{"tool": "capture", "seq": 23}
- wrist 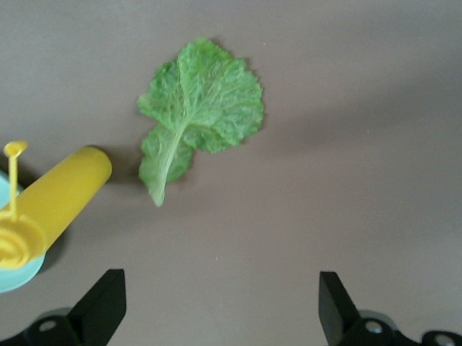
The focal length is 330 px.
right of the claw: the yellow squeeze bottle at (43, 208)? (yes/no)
no
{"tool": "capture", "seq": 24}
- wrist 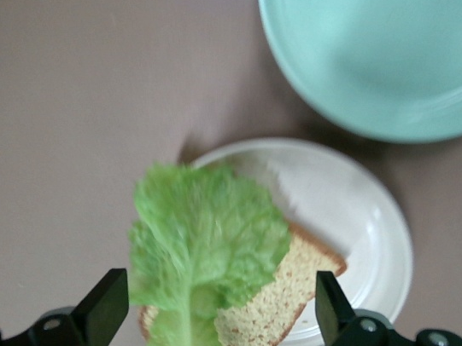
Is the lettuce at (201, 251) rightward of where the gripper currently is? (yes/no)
no
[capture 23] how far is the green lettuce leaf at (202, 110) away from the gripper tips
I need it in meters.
about 0.200 metres
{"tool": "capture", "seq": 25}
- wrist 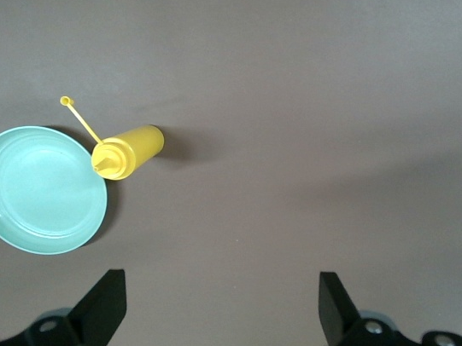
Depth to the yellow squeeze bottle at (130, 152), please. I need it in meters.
about 0.364 metres
